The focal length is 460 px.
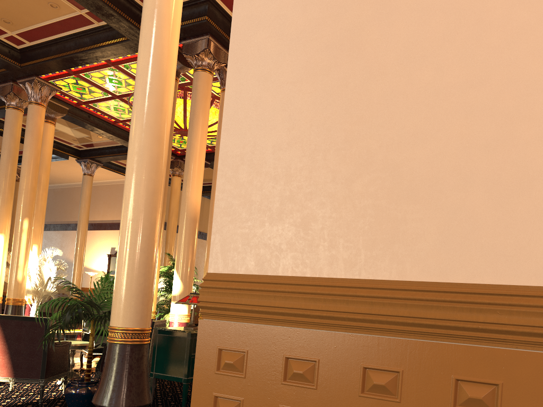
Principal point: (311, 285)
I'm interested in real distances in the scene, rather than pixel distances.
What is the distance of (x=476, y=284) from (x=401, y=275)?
26cm

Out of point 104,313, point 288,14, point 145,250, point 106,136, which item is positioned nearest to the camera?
point 288,14

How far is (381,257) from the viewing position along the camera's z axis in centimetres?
167

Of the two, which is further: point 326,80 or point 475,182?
point 326,80

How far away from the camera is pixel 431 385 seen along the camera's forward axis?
5.07 feet

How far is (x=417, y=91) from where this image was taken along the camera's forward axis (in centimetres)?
166

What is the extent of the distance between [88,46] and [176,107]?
2524 mm

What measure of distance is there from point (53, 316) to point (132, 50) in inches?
251

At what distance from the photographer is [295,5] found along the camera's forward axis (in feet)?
6.27

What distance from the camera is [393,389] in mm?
1602

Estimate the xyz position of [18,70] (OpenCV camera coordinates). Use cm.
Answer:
(-638, -470, 1008)

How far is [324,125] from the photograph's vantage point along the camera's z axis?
1.81m

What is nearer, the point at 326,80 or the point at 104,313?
the point at 326,80

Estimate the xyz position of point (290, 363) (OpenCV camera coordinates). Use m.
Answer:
(-0.06, 0.30, 1.78)

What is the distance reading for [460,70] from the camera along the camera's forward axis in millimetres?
1598

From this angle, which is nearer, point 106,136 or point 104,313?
point 104,313

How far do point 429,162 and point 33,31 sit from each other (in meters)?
10.5

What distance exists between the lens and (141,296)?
411 centimetres

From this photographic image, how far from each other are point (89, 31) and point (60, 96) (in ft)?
12.6

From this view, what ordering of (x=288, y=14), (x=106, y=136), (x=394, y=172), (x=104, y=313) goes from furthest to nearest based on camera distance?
(x=106, y=136), (x=104, y=313), (x=288, y=14), (x=394, y=172)

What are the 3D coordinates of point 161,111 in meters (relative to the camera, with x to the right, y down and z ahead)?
(-1.35, -1.59, 4.19)

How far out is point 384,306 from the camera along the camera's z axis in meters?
1.63

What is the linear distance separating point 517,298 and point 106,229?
22.1 metres
